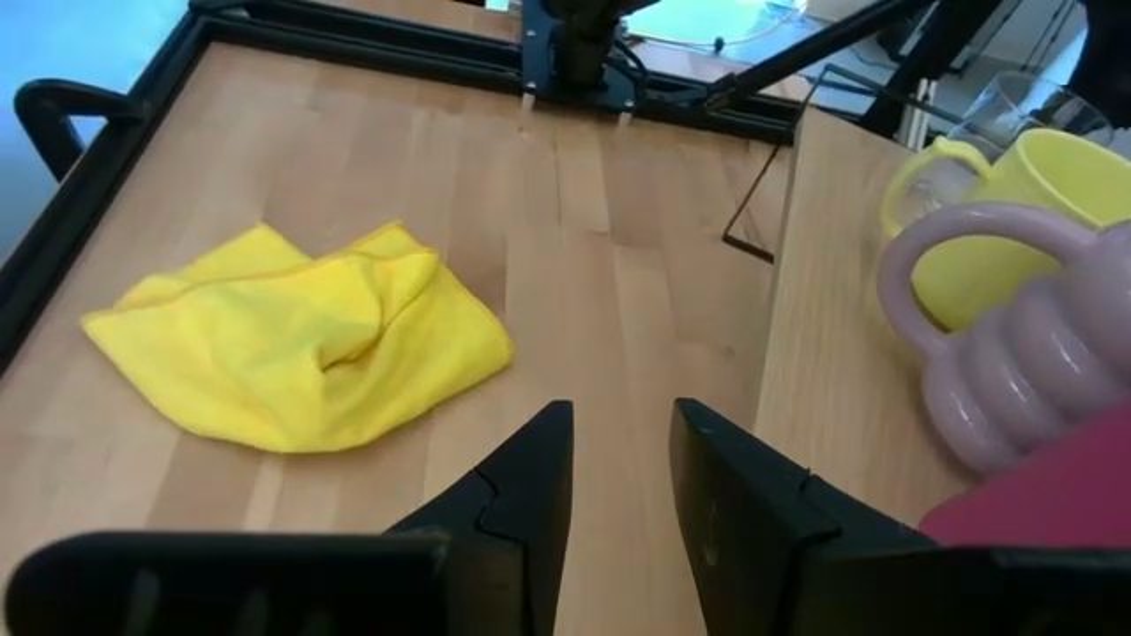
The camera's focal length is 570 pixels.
Scanning sideways across the image, starting from which edge, right or left, would the yellow-green mug located at (972, 267) turn up later?
(A) right
(B) left
Answer: B
If a hook dragged the purple mug located at (1022, 373) horizontally until it reached the nearer side edge of the picture, would it move left or right?
(A) right
(B) left
Answer: A
